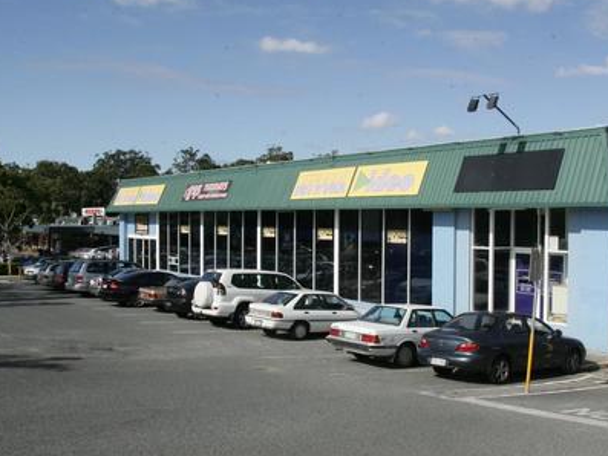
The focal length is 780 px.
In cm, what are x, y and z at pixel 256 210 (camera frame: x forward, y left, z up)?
(3098, 187, 69)

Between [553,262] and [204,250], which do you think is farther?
[204,250]

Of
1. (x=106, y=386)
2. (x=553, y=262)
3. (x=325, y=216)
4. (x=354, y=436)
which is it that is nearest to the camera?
(x=354, y=436)

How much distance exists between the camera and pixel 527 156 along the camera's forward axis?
20769mm

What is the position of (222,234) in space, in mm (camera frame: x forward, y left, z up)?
(33550, 3471, -297)

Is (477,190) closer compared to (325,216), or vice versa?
(477,190)

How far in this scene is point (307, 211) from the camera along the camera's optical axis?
28550 mm

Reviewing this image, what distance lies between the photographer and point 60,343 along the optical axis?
62.3 ft

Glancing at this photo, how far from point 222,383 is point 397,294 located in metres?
11.6

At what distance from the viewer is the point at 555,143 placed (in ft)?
66.6

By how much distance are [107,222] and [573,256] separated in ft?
180

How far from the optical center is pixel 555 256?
66.8 ft

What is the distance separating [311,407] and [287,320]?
9156mm

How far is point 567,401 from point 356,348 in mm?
4965

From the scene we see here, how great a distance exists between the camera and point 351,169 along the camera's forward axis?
2655 cm

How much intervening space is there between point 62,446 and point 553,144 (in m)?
15.4

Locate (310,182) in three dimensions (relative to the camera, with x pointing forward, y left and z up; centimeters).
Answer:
(2804, -22, 162)

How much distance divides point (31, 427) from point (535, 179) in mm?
14553

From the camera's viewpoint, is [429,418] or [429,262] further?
[429,262]

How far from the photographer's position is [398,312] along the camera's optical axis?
17.8m

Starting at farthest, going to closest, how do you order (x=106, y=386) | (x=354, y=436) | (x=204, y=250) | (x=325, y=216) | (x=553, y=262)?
1. (x=204, y=250)
2. (x=325, y=216)
3. (x=553, y=262)
4. (x=106, y=386)
5. (x=354, y=436)

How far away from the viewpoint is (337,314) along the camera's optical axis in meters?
22.1

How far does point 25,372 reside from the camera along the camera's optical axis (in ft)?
47.0
